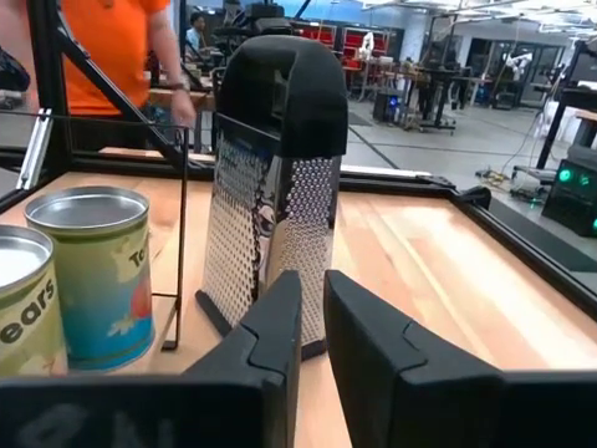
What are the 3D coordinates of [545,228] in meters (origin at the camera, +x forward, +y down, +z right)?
(3.305, 0.035, 1.971)

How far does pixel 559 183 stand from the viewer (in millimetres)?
3498

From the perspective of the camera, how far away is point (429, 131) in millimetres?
5793

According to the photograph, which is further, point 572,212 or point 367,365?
point 572,212

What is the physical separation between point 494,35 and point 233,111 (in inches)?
242.86

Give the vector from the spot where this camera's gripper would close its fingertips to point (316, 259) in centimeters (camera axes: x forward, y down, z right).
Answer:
(20.4, 0.9, 0.8)

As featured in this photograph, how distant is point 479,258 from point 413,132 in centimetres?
538.0

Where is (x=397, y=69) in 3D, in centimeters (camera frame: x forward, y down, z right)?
(564.1, -214.6, 136.1)

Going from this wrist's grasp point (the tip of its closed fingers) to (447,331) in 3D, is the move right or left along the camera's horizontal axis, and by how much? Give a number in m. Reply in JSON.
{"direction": "right", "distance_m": 0.139}

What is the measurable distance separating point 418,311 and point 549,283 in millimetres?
204

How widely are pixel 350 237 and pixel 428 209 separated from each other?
212 mm

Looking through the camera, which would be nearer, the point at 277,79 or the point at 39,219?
the point at 39,219

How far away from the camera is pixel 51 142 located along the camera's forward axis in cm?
67.3

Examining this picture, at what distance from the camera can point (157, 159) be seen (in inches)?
29.90

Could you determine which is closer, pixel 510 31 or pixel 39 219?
pixel 39 219

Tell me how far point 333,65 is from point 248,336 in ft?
0.766

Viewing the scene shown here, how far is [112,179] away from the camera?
690 millimetres

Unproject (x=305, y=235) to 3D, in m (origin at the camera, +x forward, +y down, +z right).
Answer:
(0.297, 0.009, 0.004)

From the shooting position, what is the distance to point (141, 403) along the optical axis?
3.3cm

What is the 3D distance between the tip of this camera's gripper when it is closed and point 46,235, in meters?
0.158

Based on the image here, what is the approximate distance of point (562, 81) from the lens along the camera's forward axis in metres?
3.950

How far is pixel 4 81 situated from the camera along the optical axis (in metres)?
0.815

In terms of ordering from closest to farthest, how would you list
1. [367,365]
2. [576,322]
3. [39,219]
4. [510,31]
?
[367,365] < [39,219] < [576,322] < [510,31]

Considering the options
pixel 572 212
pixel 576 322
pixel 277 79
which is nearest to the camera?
pixel 277 79

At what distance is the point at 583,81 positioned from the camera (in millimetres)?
3825

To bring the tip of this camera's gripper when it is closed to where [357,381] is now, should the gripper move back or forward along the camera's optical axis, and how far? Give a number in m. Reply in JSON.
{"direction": "back", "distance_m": 0.030}

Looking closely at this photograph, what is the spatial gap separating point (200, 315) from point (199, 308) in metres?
0.013
